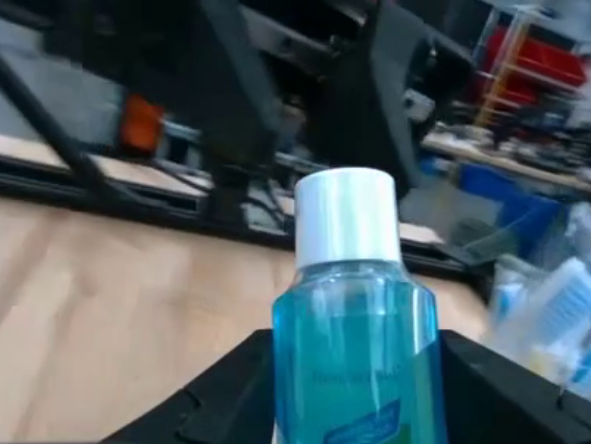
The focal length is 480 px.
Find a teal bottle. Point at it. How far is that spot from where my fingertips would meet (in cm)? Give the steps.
Where the fingertips would meet: at (354, 347), depth ≈ 10.9 cm
Teal bottle: at (356, 344), depth ≈ 8.6 cm
Forward = object depth - fingertip depth = 8.6 - 10.9 = -2.3 cm
Right of the fingertips ≈ -0.2 cm
Down from the fingertips ≈ -0.4 cm
Distance = √(forward² + right² + down²) = √((-2.3)² + (-0.2)² + (-0.4)²) = 2.3 cm
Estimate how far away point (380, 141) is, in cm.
13.8
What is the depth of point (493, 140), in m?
2.539
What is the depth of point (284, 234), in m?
0.609
